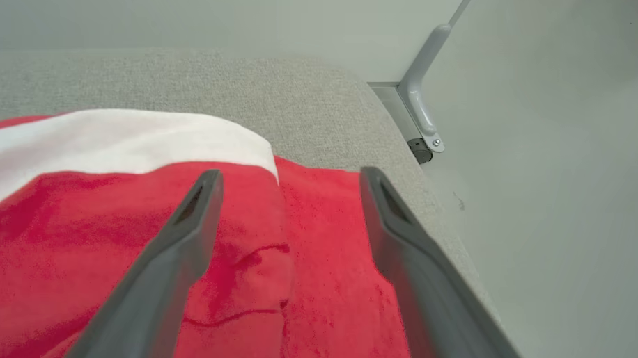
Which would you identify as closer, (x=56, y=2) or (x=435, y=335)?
(x=435, y=335)

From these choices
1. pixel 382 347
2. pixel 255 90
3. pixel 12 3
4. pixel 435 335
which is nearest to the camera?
pixel 435 335

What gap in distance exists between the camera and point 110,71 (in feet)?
0.80

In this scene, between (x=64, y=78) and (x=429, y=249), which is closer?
(x=429, y=249)

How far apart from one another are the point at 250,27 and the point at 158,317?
631mm

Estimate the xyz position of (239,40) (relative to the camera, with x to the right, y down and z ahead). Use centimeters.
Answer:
(-15.1, -26.5, 62.5)

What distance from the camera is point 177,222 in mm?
87

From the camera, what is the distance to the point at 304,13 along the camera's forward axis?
2.036ft

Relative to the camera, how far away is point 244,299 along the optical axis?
161mm

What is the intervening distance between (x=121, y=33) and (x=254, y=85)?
16.22 inches

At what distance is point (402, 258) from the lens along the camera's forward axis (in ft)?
0.26

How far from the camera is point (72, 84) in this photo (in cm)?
22.4

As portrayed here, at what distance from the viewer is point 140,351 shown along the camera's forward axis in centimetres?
6.1

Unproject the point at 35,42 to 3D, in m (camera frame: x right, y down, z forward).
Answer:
(-0.466, -0.225, 0.490)

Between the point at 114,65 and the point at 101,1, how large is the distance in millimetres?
343

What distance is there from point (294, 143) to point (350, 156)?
45 mm

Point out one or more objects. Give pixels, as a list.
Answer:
- pale floor (585, 110)

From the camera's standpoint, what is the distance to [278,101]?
28.3cm
